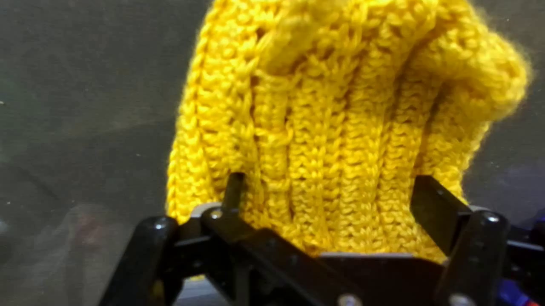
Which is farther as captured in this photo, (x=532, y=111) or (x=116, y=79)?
(x=532, y=111)

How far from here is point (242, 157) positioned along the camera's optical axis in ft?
0.48

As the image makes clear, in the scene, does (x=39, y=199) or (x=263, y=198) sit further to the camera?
(x=39, y=199)

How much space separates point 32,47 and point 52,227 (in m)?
0.12

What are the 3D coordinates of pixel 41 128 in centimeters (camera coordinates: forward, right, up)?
(17.6, -13.1, 1.4)

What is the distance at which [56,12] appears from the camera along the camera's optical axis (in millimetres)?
150

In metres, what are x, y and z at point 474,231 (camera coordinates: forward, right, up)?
(0.100, 0.064, -0.025)

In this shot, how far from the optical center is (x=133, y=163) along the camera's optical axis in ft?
0.63

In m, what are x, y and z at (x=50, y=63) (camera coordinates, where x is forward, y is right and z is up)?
(0.160, -0.115, 0.047)

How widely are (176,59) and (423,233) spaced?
0.525 feet

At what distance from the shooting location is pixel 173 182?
0.521 ft

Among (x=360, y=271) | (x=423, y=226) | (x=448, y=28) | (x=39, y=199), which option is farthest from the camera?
(x=39, y=199)

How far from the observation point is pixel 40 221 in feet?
0.69

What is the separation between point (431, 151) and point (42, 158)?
0.22 metres

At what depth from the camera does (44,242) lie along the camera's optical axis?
21.9 cm

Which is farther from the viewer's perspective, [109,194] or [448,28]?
[109,194]

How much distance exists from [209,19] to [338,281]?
4.44 inches

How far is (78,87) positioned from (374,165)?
15.9cm

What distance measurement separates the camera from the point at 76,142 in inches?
7.16

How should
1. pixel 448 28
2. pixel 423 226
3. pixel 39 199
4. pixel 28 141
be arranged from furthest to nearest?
1. pixel 39 199
2. pixel 28 141
3. pixel 423 226
4. pixel 448 28

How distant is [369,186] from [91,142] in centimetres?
15.8

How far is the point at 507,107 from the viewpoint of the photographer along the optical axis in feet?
0.41

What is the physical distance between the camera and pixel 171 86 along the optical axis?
17.0 cm
